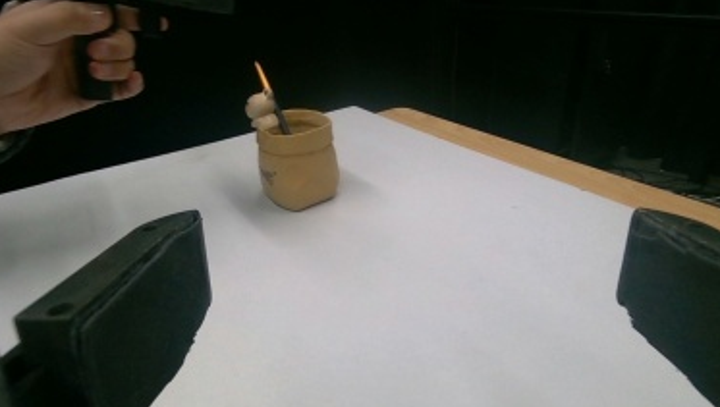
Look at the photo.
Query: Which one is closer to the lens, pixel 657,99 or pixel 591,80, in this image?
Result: pixel 591,80
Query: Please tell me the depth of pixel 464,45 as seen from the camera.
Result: ~4.9 ft
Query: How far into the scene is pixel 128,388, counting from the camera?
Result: ~0.2 ft
